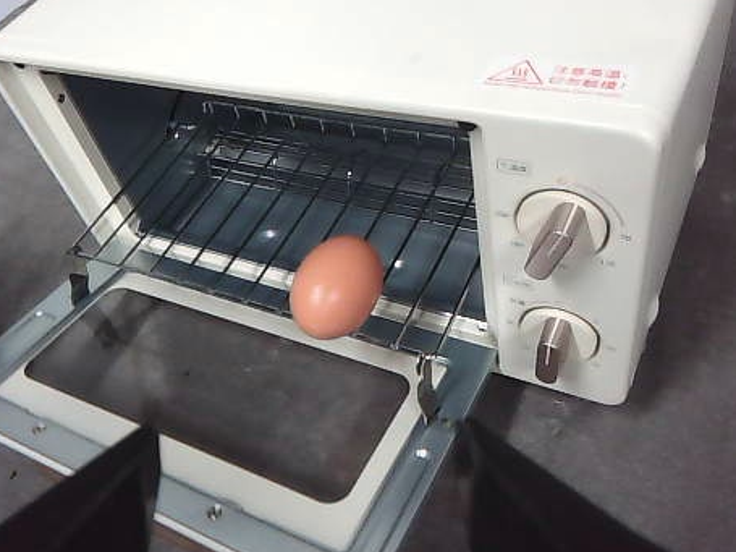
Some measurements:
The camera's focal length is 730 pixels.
Depth comparison between the egg at x=337, y=284 and the cream TOSHIBA toaster oven at x=460, y=76: which is farther?
The egg
the egg at x=337, y=284 broader than 2 centimetres
Yes
